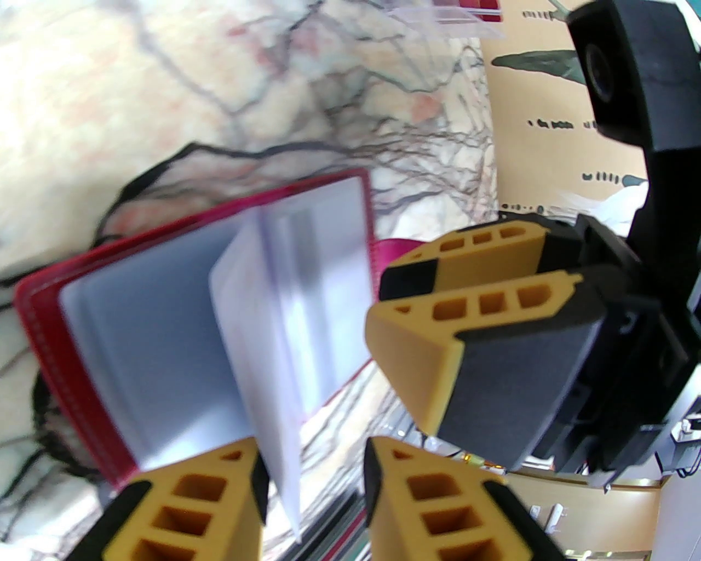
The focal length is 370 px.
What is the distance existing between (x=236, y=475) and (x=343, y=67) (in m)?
0.170

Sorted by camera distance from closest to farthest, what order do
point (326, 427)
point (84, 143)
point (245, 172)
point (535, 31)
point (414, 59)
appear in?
point (84, 143)
point (245, 172)
point (326, 427)
point (414, 59)
point (535, 31)

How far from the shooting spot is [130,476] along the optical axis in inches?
3.33

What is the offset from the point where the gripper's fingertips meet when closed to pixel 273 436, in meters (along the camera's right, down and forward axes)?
(-0.007, -0.001, -0.001)

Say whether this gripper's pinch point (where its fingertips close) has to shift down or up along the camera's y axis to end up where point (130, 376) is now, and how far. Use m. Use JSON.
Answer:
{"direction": "up", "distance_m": 0.018}

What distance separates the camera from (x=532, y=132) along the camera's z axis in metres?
0.478

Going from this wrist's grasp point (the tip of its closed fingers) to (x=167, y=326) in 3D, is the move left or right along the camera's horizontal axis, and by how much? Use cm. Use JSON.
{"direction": "left", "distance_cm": 3.5}

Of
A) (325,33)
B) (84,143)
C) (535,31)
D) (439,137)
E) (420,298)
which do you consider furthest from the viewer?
(535,31)

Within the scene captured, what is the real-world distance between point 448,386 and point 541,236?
0.213 ft

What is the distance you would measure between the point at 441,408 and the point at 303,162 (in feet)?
0.342

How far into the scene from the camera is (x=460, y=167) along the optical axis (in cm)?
32.8

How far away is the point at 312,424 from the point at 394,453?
100 millimetres

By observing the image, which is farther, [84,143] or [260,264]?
[260,264]

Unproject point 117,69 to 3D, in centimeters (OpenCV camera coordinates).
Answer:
(-5.4, -5.4, 7.6)

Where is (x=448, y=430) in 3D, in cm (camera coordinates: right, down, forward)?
(3.6, 4.4, 8.8)

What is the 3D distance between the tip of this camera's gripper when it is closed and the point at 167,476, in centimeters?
3.9

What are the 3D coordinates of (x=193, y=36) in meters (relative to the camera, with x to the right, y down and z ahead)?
(-0.039, -0.073, 0.092)

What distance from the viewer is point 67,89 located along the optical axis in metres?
0.066

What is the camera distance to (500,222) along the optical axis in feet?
0.420

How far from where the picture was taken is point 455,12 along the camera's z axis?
0.178 meters

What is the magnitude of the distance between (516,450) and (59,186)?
14.1cm

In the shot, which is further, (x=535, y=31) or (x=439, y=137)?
(x=535, y=31)

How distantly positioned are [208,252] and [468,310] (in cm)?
7.1

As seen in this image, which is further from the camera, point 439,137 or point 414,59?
point 439,137

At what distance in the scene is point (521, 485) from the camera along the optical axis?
92.10 inches

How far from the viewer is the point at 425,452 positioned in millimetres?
74

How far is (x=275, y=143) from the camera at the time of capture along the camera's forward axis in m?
0.129
